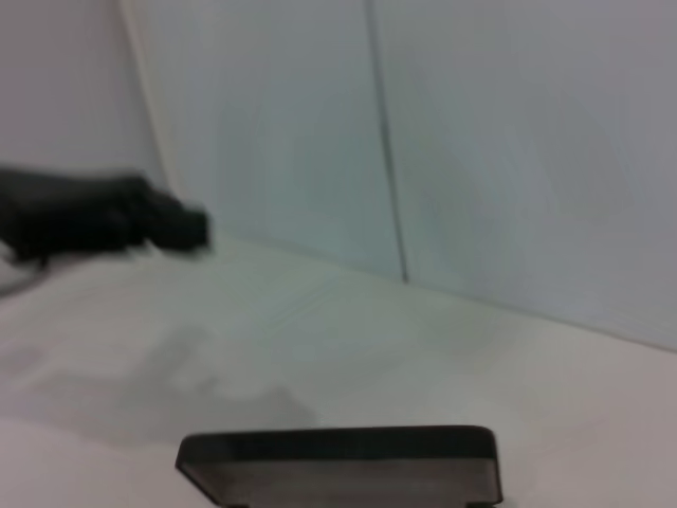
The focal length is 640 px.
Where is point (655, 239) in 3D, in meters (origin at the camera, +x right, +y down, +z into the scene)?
(0.210, -0.011, 0.438)

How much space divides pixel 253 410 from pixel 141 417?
91 millimetres

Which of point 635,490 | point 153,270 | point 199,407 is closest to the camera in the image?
point 635,490

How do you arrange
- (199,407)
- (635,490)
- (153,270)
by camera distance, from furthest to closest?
(153,270) → (199,407) → (635,490)

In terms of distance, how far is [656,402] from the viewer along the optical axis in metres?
0.429

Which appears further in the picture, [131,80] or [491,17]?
[131,80]

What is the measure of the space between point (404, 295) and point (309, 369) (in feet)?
0.425

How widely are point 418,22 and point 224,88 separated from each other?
0.283 meters

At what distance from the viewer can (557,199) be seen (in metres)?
0.474

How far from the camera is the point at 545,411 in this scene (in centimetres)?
43.6

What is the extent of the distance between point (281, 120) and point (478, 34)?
259mm

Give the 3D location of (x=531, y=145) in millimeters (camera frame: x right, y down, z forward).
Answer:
(136, -80, 470)

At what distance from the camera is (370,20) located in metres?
0.527

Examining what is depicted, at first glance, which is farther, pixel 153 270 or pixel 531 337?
pixel 153 270

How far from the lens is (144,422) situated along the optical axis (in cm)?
49.5

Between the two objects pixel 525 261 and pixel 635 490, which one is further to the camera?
pixel 525 261

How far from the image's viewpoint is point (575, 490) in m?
0.374

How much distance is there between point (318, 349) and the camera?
541 millimetres

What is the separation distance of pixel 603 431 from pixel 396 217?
26.6cm

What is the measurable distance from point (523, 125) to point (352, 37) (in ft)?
0.578

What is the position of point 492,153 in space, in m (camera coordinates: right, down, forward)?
(0.113, -0.079, 0.497)

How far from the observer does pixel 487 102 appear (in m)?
0.480

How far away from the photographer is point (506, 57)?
45.5 centimetres
